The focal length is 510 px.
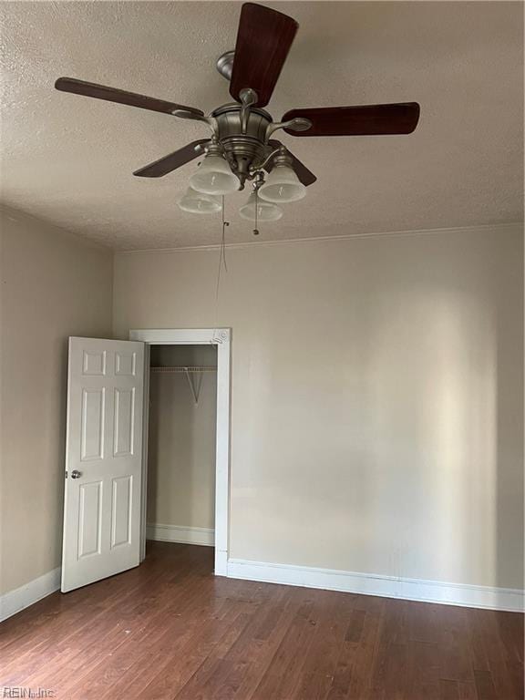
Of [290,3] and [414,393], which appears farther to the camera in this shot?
[414,393]

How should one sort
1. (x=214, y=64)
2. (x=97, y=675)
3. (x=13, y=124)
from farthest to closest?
(x=97, y=675) → (x=13, y=124) → (x=214, y=64)

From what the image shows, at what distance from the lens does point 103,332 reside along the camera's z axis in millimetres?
4426

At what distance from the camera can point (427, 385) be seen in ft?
12.3

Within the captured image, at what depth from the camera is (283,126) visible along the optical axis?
156 centimetres

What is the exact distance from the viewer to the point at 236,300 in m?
4.24

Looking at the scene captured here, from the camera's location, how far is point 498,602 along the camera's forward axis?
3.54 m

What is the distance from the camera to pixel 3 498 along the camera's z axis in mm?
3336

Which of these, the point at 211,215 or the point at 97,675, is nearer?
the point at 97,675

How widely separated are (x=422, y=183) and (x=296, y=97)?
1.18m

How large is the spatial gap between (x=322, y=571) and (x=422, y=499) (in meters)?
0.95

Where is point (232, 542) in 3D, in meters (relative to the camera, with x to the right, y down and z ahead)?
(-0.24, 1.56, 4.12)

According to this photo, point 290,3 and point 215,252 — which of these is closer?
point 290,3

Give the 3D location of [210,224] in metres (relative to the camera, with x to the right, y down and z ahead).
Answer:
(-0.38, -0.91, 3.72)

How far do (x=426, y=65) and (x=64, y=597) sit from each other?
12.8 ft

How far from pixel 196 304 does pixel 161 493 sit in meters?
1.99

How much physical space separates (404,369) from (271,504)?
4.87 feet

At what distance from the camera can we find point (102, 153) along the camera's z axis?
2520mm

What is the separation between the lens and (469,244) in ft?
12.2

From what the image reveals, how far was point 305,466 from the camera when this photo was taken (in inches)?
157

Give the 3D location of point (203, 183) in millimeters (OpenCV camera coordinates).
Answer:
(-187, -528, 1621)

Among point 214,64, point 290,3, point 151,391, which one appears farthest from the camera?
point 151,391

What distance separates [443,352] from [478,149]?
1647 mm
